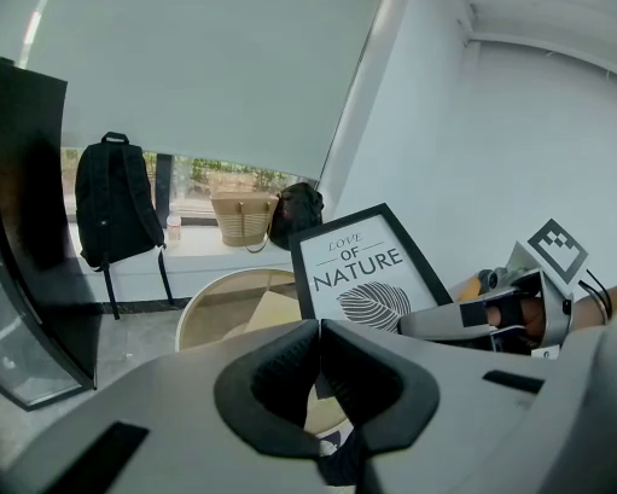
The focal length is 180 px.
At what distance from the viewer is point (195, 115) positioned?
66.6 cm

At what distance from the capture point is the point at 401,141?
1118 millimetres

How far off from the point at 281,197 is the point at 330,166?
1.430 feet

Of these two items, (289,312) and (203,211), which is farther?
(203,211)

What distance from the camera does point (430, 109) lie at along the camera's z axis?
3.560 ft

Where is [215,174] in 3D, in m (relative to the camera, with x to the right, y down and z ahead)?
(-0.650, -0.492, 1.142)

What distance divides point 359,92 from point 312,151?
0.516 m

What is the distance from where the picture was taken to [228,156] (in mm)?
859

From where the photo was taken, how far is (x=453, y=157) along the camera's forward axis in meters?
1.337

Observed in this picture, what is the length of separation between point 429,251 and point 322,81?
1.738m

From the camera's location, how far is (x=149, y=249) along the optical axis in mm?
710

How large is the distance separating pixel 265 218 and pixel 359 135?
0.750m

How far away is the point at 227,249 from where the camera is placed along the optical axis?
3.122 feet

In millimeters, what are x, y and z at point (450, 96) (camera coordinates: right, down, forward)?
(1345, -1424, 1114)

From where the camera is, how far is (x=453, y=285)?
1450 mm

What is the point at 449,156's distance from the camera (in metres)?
1.360

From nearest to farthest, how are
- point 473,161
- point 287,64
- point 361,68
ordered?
1. point 287,64
2. point 361,68
3. point 473,161

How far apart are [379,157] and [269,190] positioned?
0.862 meters

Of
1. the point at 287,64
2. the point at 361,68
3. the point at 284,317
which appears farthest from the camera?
the point at 361,68

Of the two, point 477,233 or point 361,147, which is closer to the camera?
point 361,147

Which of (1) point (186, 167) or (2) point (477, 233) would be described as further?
(2) point (477, 233)

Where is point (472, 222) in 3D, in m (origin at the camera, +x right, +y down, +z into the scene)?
(1.484, -0.197, 1.292)

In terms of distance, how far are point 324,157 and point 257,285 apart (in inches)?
36.32
